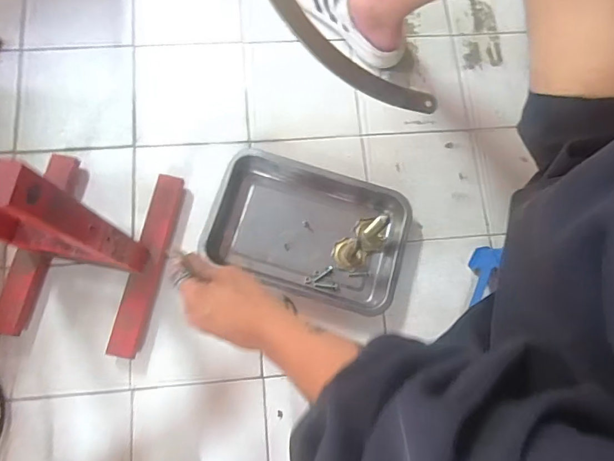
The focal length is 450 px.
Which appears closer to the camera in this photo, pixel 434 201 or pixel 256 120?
pixel 434 201

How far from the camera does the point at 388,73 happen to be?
0.853m

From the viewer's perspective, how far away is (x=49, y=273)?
0.744 m

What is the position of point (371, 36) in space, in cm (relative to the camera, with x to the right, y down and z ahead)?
(11.5, -34.5, 79.5)

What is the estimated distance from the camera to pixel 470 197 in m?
0.798

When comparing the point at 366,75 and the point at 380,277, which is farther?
the point at 380,277

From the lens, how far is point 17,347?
71.4 centimetres

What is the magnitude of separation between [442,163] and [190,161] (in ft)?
1.489

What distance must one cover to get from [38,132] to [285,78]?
47.5 cm

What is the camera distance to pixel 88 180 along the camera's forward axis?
0.788 meters

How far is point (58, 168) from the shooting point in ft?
2.485

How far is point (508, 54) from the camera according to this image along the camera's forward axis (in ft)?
2.858

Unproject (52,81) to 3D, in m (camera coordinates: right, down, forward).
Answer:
(-0.475, -0.277, 0.831)

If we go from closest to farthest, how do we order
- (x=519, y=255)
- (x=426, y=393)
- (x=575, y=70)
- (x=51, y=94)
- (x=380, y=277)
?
1. (x=426, y=393)
2. (x=519, y=255)
3. (x=575, y=70)
4. (x=380, y=277)
5. (x=51, y=94)

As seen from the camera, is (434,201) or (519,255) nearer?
(519,255)

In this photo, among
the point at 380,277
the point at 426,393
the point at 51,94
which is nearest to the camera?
the point at 426,393

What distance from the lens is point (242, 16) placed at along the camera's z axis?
0.838m

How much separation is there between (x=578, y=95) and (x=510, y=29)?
605 millimetres

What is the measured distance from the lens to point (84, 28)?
2.991 ft

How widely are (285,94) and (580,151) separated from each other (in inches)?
25.86

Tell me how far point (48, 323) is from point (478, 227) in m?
0.717

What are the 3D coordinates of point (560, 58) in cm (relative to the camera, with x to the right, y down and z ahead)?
(22.1, -15.0, 38.8)

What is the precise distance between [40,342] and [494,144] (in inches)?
32.74
